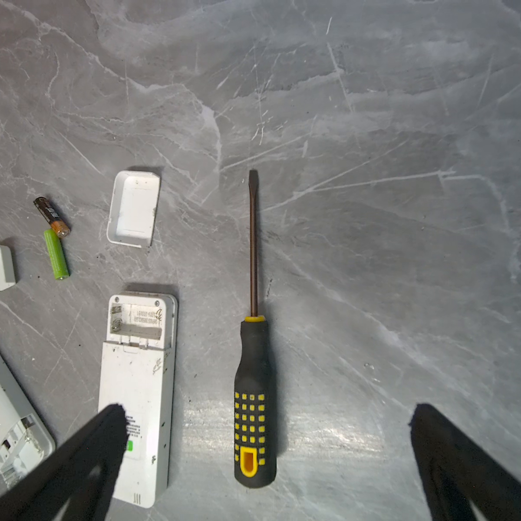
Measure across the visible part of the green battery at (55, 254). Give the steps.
True size ≈ 4.4 cm
Edge pixels: (49, 229), (62, 279)
Apparent size = sqrt((62 - 49)^2 + (279 - 229)^2) = 52 px
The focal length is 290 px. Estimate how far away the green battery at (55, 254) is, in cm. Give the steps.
Distance = focal length * true size / apparent size = 290 * 4.4 / 52 = 24.5 cm
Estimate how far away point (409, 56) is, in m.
0.19
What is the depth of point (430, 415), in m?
0.09
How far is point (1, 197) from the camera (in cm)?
29.0
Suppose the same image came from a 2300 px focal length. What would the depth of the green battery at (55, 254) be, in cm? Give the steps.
Distance = focal length * true size / apparent size = 2300 * 4.4 / 52 = 194.6 cm
